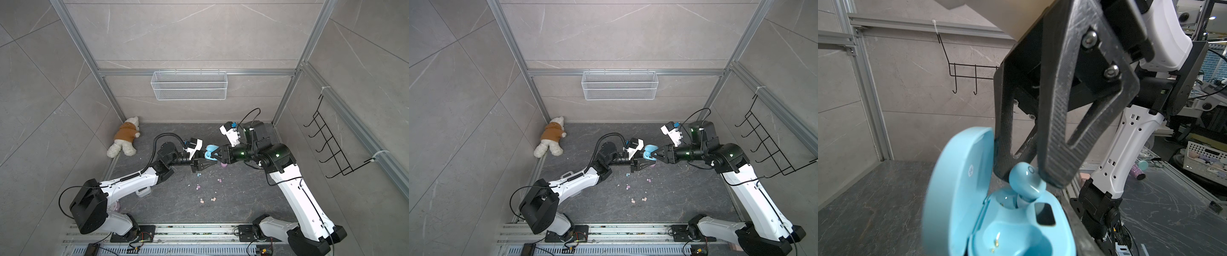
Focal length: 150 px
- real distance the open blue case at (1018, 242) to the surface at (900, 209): 0.554 meters
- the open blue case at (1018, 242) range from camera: 0.064 meters
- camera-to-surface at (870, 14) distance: 0.475 meters
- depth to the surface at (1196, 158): 0.968 meters
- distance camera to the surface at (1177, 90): 0.274 meters
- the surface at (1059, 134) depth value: 0.064 meters
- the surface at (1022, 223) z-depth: 0.068 meters
